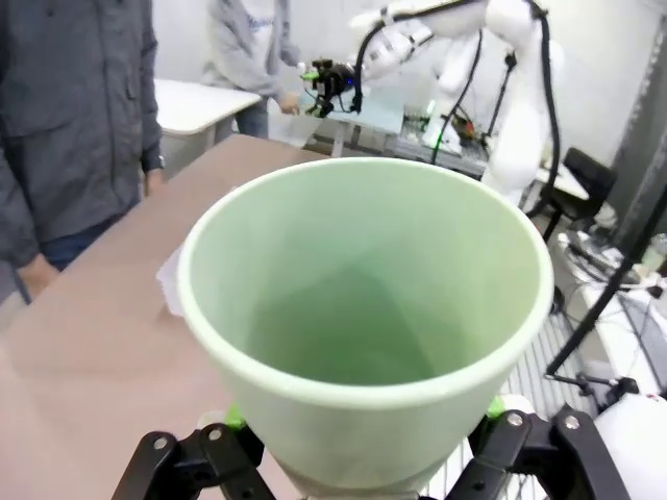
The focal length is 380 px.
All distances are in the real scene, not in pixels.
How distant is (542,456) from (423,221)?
3.10 inches

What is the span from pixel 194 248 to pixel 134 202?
0.77 meters

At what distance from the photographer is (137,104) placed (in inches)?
25.80

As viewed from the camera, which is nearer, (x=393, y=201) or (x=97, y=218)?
(x=393, y=201)

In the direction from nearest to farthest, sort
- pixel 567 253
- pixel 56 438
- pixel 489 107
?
pixel 56 438
pixel 567 253
pixel 489 107

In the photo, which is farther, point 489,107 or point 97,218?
point 489,107

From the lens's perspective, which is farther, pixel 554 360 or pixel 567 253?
pixel 567 253

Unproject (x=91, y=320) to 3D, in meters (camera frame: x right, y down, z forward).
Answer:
(-0.351, 0.093, 0.463)

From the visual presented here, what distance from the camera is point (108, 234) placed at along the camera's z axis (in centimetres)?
61.4

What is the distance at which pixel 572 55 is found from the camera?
2434mm

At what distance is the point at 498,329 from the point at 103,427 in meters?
0.44

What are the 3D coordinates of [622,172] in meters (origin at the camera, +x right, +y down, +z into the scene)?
(2.766, -0.801, 2.805)

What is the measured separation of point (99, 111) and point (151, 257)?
0.28 metres

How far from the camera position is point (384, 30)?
88.3 cm

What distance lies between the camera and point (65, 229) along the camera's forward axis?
56.9 centimetres

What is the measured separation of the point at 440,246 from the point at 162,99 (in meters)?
1.50

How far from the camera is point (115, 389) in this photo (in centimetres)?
39.6

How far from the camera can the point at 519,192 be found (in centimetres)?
78.8

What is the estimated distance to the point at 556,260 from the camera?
1053mm

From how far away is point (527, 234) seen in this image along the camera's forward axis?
0.267ft

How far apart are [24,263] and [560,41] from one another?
3572mm

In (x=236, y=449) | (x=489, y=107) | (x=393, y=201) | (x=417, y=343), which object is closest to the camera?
(x=236, y=449)

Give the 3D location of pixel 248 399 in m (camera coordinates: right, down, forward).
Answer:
(-0.016, 0.027, 0.066)
